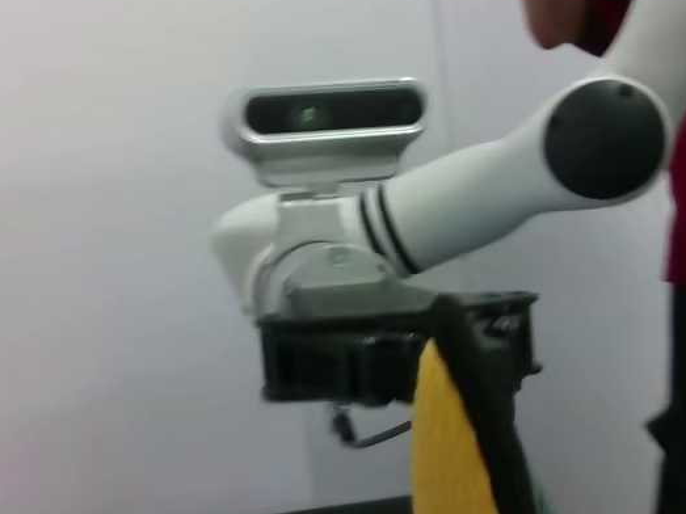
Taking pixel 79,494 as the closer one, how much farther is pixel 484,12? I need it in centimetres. 40.6
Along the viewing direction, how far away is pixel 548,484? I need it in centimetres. 119.9
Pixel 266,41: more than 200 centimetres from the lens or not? no
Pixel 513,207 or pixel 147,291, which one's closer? pixel 513,207
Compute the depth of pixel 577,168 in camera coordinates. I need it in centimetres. 40.6
